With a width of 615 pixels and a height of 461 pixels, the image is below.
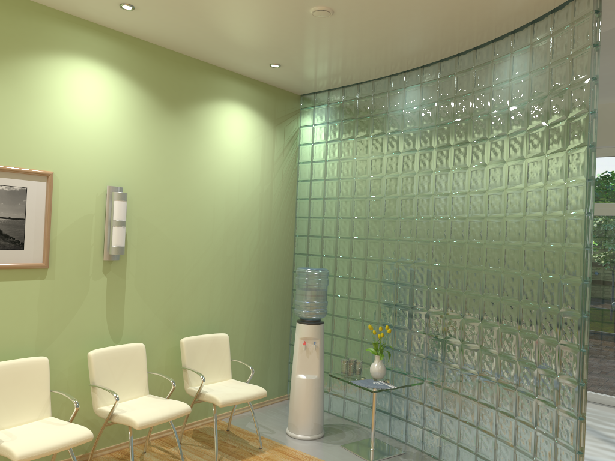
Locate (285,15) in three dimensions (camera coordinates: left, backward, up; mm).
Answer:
(155, -3772, 1521)

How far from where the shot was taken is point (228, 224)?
5.14 metres

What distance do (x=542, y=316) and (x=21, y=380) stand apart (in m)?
3.46

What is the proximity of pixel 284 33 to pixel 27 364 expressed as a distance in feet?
9.90

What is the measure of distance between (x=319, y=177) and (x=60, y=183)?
2626mm

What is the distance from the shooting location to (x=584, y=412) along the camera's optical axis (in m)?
3.12

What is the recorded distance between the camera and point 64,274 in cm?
394

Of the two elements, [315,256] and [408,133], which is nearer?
[408,133]

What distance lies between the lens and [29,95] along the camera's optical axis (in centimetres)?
371

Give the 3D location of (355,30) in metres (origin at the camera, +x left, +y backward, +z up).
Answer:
(-0.36, -3.99, 1.49)

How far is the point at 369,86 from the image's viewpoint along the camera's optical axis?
5.23m

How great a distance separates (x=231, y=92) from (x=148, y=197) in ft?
4.54

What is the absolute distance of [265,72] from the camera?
5104mm

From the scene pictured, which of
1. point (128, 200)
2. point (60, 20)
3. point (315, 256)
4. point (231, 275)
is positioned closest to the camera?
point (60, 20)

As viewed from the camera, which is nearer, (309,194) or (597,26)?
(597,26)

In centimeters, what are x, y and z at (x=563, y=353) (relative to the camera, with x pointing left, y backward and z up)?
(-157, -326, -76)

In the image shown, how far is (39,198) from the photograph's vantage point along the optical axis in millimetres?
3784

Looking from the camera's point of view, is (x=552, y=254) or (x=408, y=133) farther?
(x=408, y=133)

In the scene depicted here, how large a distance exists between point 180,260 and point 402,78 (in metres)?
2.61

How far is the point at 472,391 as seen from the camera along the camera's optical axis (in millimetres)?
4099

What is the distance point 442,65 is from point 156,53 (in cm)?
242

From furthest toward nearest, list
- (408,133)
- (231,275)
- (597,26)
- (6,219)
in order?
(231,275) > (408,133) > (6,219) > (597,26)

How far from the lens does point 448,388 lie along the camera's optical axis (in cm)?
432
